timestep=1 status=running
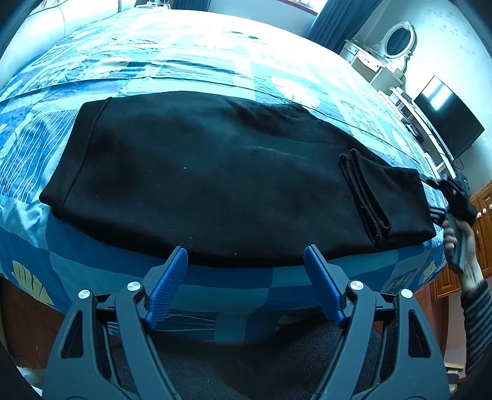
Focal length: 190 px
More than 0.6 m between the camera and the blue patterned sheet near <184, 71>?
No
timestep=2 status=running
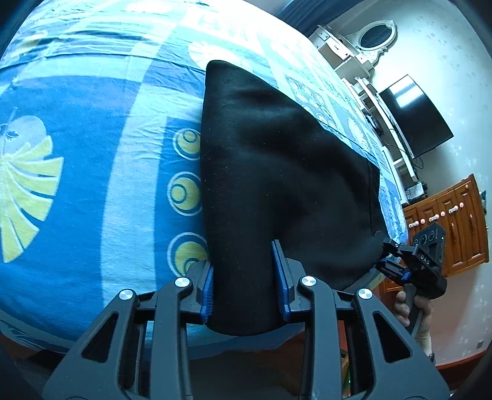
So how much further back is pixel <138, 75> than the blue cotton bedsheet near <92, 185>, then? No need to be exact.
Roughly 0.05 m
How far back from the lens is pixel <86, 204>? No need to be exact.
Roughly 0.10 m
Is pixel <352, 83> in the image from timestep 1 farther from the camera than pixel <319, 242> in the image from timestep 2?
Yes
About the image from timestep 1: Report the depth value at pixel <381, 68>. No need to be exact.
Roughly 1.40 m
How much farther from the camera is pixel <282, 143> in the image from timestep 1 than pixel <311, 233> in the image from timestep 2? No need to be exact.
0.06 m
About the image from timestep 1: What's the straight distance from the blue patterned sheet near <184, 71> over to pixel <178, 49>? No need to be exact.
Roughly 0.15 m
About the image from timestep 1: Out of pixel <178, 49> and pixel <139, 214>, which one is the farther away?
Pixel <178, 49>
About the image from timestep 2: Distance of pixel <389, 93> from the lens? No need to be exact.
Roughly 1.36 m
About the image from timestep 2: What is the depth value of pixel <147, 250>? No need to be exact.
Roughly 0.11 m
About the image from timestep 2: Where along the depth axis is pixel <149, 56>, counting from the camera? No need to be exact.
Roughly 0.17 m
